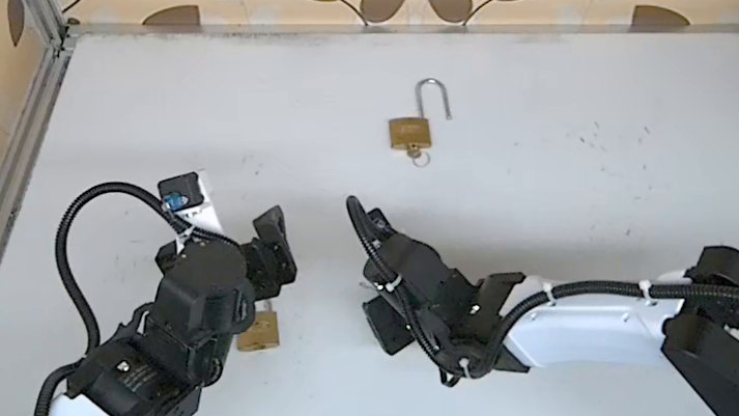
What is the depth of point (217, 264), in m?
0.606
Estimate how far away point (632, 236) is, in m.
0.991
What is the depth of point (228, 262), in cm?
61.0
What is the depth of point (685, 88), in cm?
114.2
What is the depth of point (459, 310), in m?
0.713
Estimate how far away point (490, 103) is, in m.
1.128
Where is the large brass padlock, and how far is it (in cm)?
(405, 130), 108.4 cm
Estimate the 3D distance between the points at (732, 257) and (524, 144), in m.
0.568
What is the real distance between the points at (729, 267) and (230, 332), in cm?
40.1
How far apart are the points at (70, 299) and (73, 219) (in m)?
0.075
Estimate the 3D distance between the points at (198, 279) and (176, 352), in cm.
6.4
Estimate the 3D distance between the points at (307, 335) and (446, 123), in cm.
36.9
